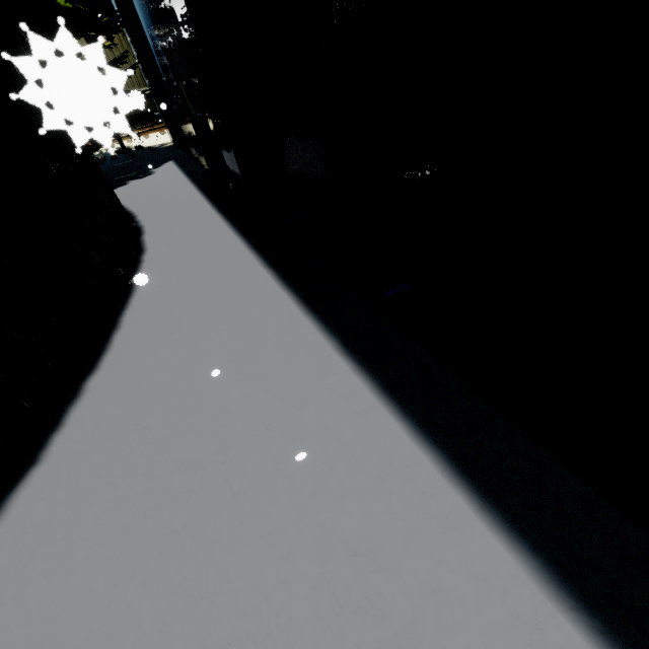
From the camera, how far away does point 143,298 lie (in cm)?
405

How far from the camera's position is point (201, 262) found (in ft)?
15.0

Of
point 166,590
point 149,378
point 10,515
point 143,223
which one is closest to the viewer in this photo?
point 166,590

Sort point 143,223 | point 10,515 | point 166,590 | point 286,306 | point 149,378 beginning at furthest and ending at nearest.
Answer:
point 143,223 > point 286,306 > point 149,378 > point 10,515 > point 166,590

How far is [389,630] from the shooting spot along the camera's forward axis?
1447 mm

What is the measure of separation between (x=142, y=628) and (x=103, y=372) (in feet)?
7.26

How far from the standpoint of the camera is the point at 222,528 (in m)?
1.88

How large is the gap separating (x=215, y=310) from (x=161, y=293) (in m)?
0.99

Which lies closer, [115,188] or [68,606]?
[68,606]

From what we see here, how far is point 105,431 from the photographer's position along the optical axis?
8.43ft

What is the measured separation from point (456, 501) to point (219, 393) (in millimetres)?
1862

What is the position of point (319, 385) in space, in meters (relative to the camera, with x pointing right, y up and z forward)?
(-0.04, -0.48, 2.55)

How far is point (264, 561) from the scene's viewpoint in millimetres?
1724

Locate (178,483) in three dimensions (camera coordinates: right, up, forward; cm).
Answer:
(-96, -104, 213)

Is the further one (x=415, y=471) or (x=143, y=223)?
(x=143, y=223)

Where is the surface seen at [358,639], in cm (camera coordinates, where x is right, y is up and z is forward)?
(15, -140, 144)

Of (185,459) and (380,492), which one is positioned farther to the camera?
(185,459)

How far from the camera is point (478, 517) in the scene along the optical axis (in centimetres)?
171

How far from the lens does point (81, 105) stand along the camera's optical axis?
0.45 metres

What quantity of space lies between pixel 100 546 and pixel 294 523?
1171 mm

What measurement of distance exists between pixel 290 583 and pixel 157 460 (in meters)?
1.25

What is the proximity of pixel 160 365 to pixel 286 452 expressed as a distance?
162cm

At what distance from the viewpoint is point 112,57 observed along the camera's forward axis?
16062 mm
